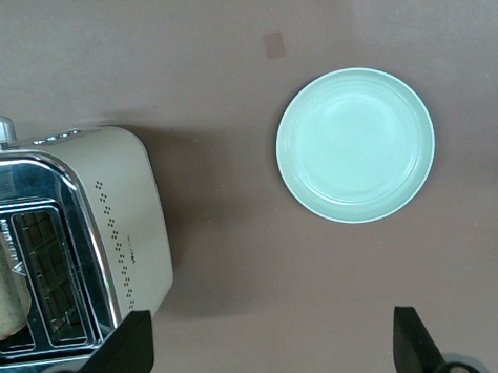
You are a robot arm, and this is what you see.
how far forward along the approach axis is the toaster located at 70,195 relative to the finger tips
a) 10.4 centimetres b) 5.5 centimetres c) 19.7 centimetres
c
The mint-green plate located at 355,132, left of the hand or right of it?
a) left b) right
b
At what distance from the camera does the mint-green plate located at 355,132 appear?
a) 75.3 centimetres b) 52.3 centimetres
b
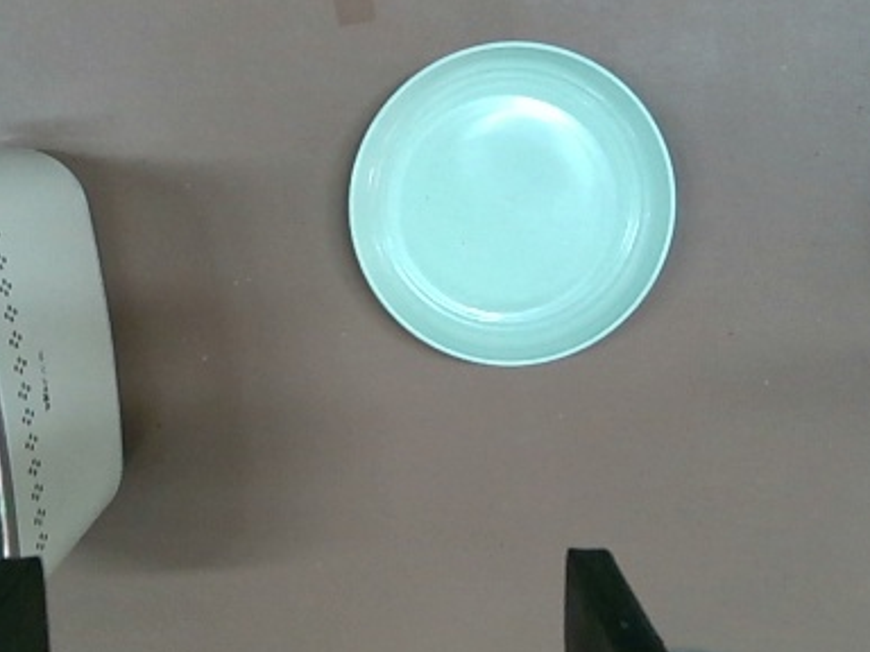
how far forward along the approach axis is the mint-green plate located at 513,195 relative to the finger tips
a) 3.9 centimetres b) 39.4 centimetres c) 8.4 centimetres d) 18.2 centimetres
b
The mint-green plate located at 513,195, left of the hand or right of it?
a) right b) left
a
